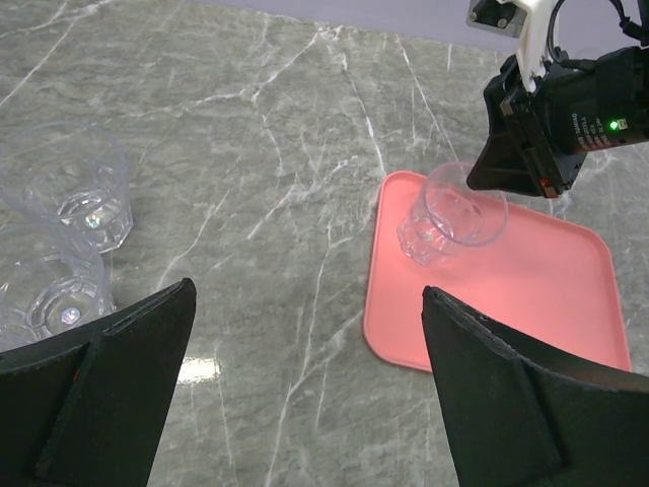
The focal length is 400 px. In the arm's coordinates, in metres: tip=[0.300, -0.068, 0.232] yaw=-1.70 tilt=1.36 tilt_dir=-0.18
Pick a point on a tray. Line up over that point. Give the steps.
Tray: pixel (544, 281)
Spot straight below the gripper: (250, 379)
Gap right in the image ≈ 0.325 m
Gap up in the image ≈ 0.124 m
Image right, in the arm's axes = (cos(yaw), sin(yaw)) = (cos(-1.70), sin(-1.70)) = (-0.129, -0.992)
Image up, in the arm's axes = (-sin(yaw), cos(yaw)) = (0.992, -0.129)
Move = gap right × image right + gap up × image up = 0.325 × (-0.129, -0.992) + 0.124 × (0.992, -0.129) = (0.081, -0.338) m
New position = tip + move = (0.300, -0.068) + (0.081, -0.338) = (0.381, -0.406) m
Distance to move = √(0.081² + (-0.338)²) = 0.348 m
Lined up before the move (within 0.02 m)? 0.348 ≥ 0.02, so no
